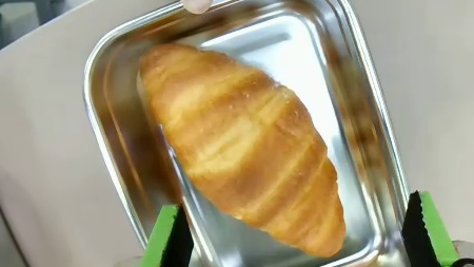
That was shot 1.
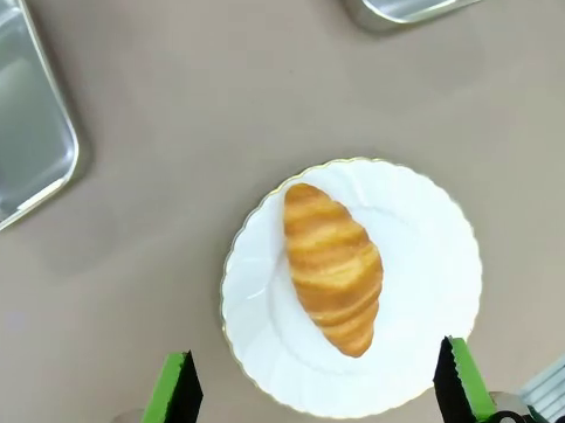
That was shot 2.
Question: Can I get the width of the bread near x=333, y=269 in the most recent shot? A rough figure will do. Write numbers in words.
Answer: Seven centimetres.

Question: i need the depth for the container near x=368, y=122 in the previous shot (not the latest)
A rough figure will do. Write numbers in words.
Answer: Eighteen centimetres.

